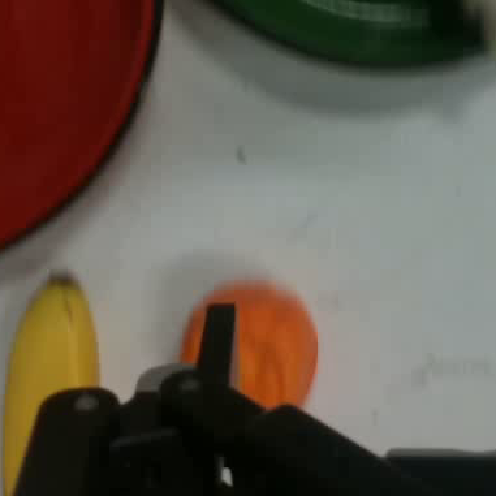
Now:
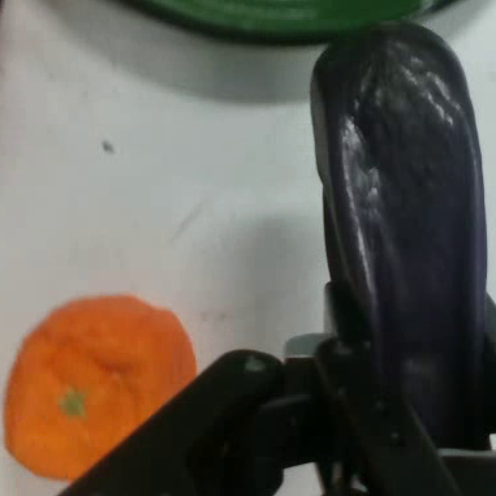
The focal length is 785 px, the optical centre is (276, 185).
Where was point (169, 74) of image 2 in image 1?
[291, 94]
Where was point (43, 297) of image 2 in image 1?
[190, 280]
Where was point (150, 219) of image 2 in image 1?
[275, 217]
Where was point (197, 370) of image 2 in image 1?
[315, 342]
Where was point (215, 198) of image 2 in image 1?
[329, 201]
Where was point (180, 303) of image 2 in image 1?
[301, 288]
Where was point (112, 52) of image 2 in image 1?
[242, 76]
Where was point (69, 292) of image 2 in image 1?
[211, 276]
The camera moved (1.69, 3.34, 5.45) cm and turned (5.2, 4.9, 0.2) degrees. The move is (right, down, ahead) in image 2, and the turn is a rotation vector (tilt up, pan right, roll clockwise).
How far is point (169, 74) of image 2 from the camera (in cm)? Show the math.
Match in image 1: (291, 94)
Lens distortion: small
With the camera's turn undone = (291, 94) rotated by (-5.2, -4.9, -0.2) degrees = (224, 166)
Shift in y = 166 − 74 = 92 px
Pixels from centre = 166 − 185 = -19 px
Depth = (focal length × move down − pixels from centre × move ahead) ÷ shift = (785 × 3.34 − (-19) × 5.45) ÷ 92 = (2621.9 − (-103.55)) ÷ 92 = 2725.45 ÷ 92 = 29.6 cm
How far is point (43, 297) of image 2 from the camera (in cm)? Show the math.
Match in image 1: (190, 280)
Lens distortion: small
With the camera's turn undone = (190, 280) rotated by (-5.2, -4.9, -0.2) degrees = (120, 356)
Shift in x = 120 − 43 = 77 px
Pixels from centre = 120 − 276 = -156 px
Depth = (focal length × move right − pixels from centre × move ahead) ÷ shift = (785 × 1.69 − (-156) × 5.45) ÷ 77 = (1326.65 − (-850.2)) ÷ 77 = 2176.85 ÷ 77 = 28.3 cm
